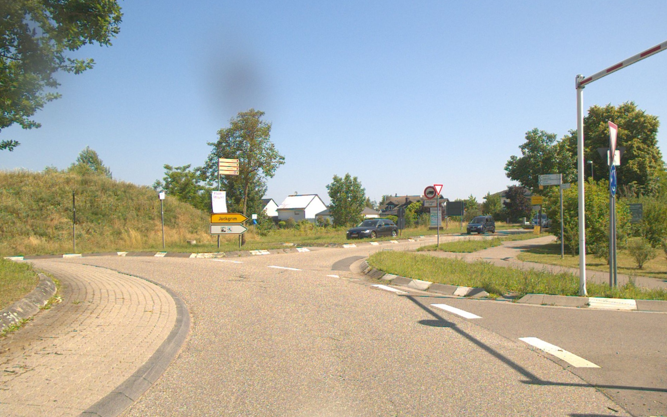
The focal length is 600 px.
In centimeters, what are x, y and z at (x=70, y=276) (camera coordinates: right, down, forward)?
(-570, 140, 1307)

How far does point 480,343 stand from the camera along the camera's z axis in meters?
7.09

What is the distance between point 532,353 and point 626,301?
15.4 ft

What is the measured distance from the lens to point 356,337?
754 cm

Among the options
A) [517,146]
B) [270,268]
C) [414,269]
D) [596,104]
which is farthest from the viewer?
[596,104]

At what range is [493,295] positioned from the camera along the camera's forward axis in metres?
11.4

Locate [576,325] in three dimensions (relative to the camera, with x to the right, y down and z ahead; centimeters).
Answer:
(340, 157, 830)

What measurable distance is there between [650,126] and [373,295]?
49.9m

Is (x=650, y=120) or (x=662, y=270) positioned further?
(x=650, y=120)

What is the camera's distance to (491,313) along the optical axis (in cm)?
944

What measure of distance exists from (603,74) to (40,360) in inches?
369

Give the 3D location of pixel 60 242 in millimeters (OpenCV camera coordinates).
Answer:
(-14987, 1784, 33145)

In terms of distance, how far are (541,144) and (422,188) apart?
2680 centimetres

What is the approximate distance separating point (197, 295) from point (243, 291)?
1020mm

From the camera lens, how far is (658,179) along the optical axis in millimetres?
58189

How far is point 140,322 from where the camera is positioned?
793cm

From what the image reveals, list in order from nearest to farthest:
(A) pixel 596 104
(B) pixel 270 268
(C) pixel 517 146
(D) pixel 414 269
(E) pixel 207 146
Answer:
(D) pixel 414 269
(B) pixel 270 268
(E) pixel 207 146
(C) pixel 517 146
(A) pixel 596 104

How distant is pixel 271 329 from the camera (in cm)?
806

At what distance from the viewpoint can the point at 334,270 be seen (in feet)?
55.8

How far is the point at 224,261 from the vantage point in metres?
19.8

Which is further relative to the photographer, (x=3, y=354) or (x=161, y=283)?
(x=161, y=283)

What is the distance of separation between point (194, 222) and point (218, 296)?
1197 inches

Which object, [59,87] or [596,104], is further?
[596,104]
